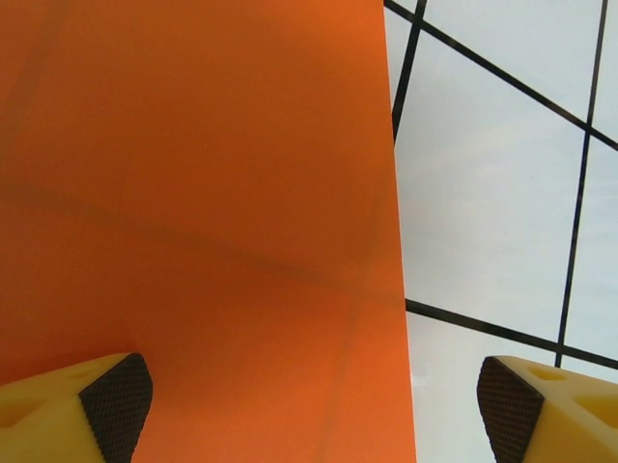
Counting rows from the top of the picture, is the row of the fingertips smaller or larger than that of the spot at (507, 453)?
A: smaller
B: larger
A
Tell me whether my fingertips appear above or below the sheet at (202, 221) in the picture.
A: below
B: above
A
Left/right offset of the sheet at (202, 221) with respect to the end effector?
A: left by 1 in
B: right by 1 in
A
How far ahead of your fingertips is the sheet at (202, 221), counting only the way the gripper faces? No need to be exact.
1 in.
